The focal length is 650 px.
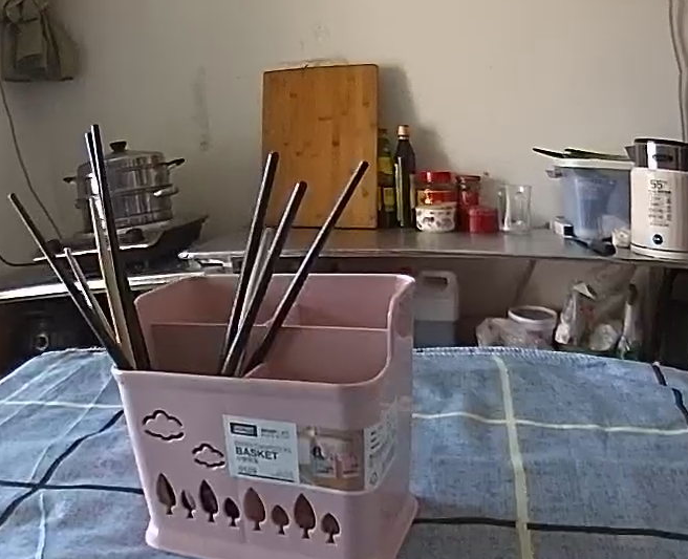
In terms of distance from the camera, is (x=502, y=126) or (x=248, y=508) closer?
(x=248, y=508)

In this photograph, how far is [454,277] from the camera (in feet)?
5.212

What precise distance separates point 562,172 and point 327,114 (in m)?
0.593

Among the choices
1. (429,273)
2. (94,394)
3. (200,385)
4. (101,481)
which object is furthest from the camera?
(429,273)

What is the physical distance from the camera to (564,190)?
147.9 cm

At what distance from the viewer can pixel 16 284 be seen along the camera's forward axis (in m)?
1.410

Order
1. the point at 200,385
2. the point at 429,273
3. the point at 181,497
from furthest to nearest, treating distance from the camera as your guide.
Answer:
the point at 429,273 → the point at 181,497 → the point at 200,385

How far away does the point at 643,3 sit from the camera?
4.849ft

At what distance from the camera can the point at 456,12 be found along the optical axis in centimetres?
157.6

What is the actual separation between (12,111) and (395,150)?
41.70 inches

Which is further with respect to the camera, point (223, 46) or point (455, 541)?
point (223, 46)

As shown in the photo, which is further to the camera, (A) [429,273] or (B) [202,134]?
(B) [202,134]

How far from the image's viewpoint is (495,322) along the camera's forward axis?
61.94 inches

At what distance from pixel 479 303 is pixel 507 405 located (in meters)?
1.168

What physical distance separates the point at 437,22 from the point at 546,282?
2.388 feet

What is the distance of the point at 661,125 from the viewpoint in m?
1.530

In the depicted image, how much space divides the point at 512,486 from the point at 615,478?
0.237 feet

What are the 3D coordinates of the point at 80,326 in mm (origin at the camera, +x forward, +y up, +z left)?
(1515, -97, 651)

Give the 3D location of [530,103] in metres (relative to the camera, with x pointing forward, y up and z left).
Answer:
(1.586, 0.474, -0.477)

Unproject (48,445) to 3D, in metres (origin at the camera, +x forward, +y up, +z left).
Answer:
(0.459, -0.123, 0.232)

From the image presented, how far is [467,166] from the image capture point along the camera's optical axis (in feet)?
5.391

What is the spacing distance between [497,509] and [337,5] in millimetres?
1544

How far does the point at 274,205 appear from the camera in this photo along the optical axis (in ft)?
5.499
